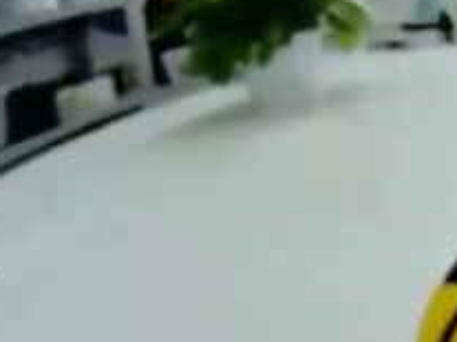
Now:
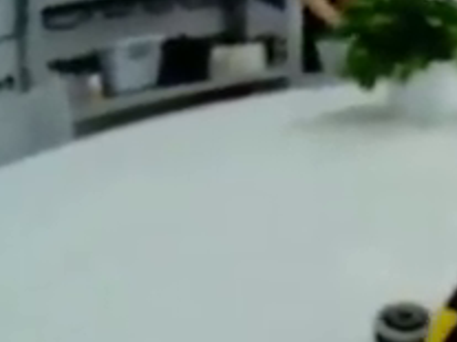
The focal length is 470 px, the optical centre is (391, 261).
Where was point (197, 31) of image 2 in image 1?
[40, 77]
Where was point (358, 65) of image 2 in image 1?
[209, 57]
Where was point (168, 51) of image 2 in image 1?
[13, 104]
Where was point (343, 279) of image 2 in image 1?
out of view
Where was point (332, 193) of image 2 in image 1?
[192, 223]
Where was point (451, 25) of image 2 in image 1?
out of view
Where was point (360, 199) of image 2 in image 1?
[235, 223]
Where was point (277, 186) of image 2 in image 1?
[116, 232]
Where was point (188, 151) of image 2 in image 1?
[17, 210]
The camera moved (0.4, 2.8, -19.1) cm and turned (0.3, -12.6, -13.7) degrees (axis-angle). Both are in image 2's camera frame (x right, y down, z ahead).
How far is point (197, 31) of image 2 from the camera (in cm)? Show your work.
Same point in image 1: (40, 77)
Lens distortion: too large to triangulate
Estimated depth ~ 243.3 cm
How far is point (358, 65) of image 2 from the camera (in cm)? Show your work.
Same point in image 1: (209, 57)
Lens distortion: too large to triangulate
Estimated depth ~ 91.1 cm
